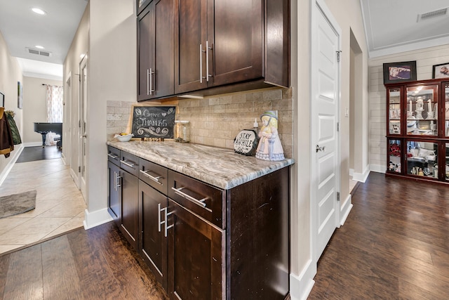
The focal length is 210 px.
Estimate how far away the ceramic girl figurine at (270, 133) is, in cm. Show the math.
Endpoints: (270, 110), (269, 160)
True size ≈ 29.7 cm
Apparent size = √((270 − 269)² + (160 − 110)²) = 50 px
Depth = focal length × true size / apparent size = 210 × 29.7 / 50 = 124.7 cm
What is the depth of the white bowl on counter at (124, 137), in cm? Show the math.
Endpoints: (114, 136), (133, 135)
True size ≈ 20.6 cm
Apparent size = √((133 − 114)² + (136 − 135)²) = 19 px
Depth = focal length × true size / apparent size = 210 × 20.6 / 19 = 227.7 cm
